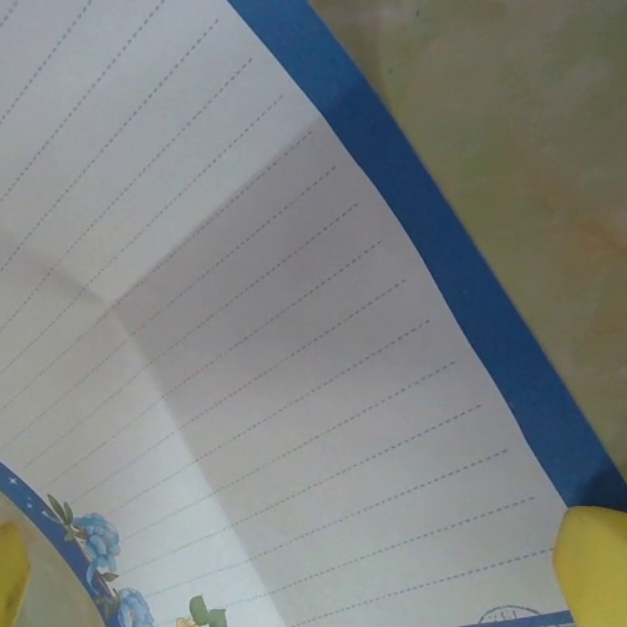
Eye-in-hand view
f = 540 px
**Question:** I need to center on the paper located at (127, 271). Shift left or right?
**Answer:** Left, that's it.

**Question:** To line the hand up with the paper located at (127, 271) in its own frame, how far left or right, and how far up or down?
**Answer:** Move the gripper 4.6cm to the left and 2.3cm up.

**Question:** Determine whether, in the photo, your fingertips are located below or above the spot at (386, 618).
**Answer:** In the photo, the fingertips are above the spot at (386, 618).

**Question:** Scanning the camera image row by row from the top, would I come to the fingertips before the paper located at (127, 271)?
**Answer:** No.

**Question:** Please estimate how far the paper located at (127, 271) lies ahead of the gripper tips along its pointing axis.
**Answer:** Still 7.8cm.

